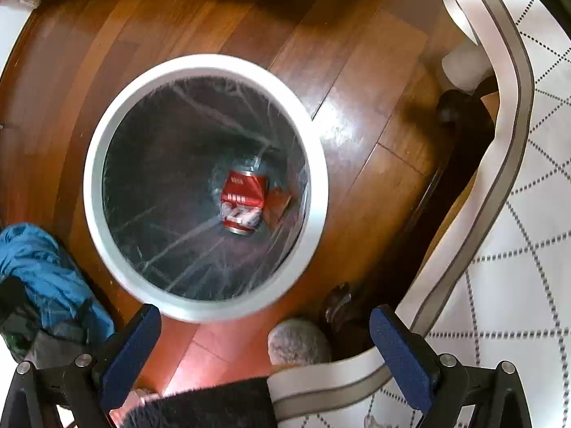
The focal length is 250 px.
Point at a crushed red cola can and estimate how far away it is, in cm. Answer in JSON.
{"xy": [245, 189], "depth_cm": 39.5}
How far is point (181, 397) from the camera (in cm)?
20.1
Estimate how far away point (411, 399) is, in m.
0.061
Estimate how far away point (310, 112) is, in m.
0.397
